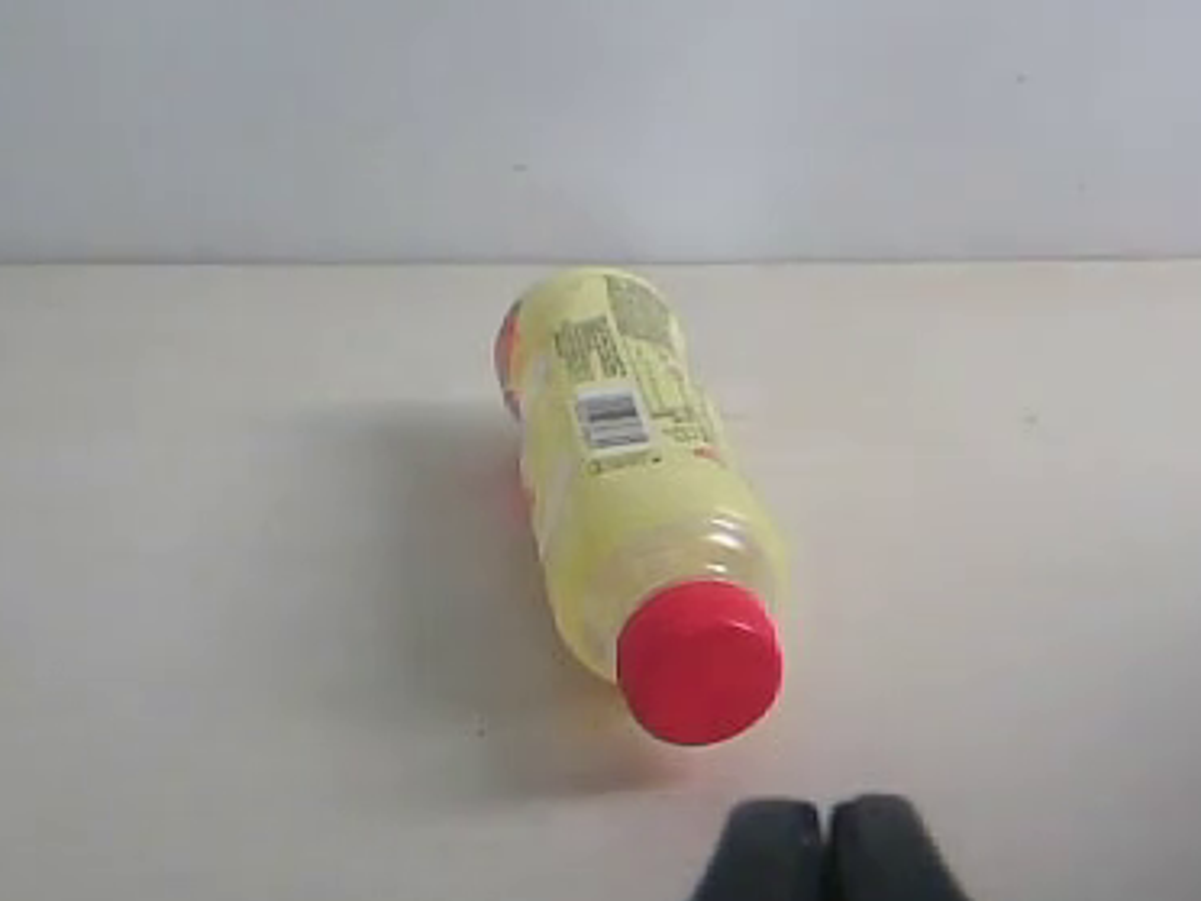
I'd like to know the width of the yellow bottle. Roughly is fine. roughly 6 cm
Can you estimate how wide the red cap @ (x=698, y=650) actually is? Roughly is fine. roughly 4 cm
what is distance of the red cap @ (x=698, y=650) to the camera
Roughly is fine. roughly 37 cm
